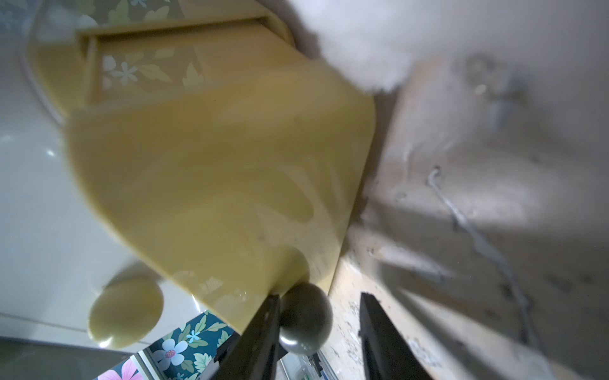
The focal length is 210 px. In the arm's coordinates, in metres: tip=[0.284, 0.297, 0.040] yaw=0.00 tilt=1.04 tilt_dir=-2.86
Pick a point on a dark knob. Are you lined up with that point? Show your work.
Dark knob: pixel (305, 319)
Going straight down, the gripper lands at: (315, 306)
Offset right in the picture ≈ 0.002 m
Offset up in the picture ≈ -0.002 m
Picture right, in the arm's axes = (cos(yaw), sin(yaw)) = (cos(0.00), sin(0.00)) = (1.000, 0.000)
Picture up, in the arm's axes = (-sin(yaw), cos(yaw)) = (0.000, 1.000)
Move = offset right × picture right + offset up × picture up = 0.002 × (1.000, 0.000) + (-0.002) × (0.000, 1.000) = (0.002, -0.002) m
Goal = tip + move = (0.284, 0.297) + (0.002, -0.002) = (0.286, 0.295) m
Length of the move = √(0.002² + (-0.002)²) = 0.003 m
Lined up (within 0.02 m)? 0.003 < 0.02, so yes
